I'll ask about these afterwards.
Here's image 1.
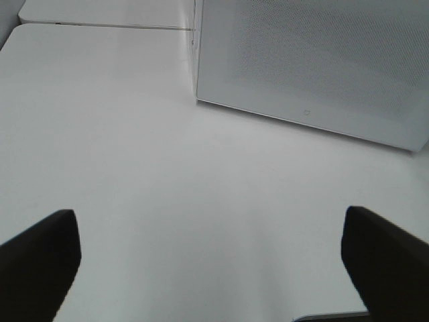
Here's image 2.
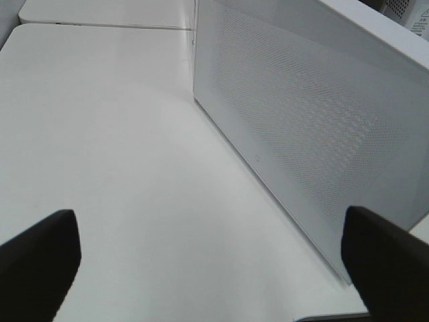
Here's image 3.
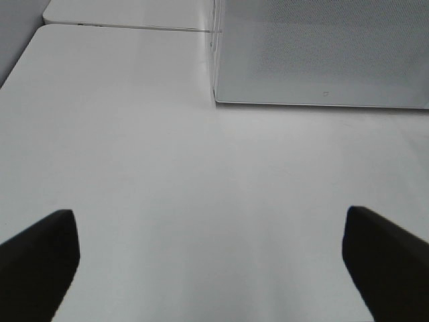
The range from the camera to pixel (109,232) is 37.3 cm.
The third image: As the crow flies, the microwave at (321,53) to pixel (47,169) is 38.8 cm.
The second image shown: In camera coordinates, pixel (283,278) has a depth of 36.4 cm.
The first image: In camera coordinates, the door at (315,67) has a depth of 43.7 cm.
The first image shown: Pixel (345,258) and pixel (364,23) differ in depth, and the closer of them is pixel (345,258).
